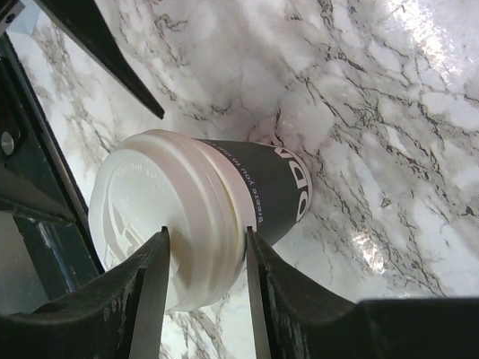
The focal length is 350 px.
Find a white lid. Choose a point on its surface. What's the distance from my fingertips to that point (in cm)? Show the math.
Where the fingertips would meet: pixel (207, 240), depth ≈ 14.9 cm
White lid: pixel (157, 182), depth ≈ 14.8 cm
Ahead = object depth - fingertip depth = 14.8 - 14.9 = -0.1 cm
Right of the fingertips ≈ -2.1 cm
Down from the fingertips ≈ -2.4 cm
Straight-line distance = √(ahead² + right² + down²) = √((-0.1)² + (-2.1)² + (-2.4)²) = 3.2 cm
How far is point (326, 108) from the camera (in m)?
0.229
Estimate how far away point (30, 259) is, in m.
0.482
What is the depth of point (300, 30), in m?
0.230
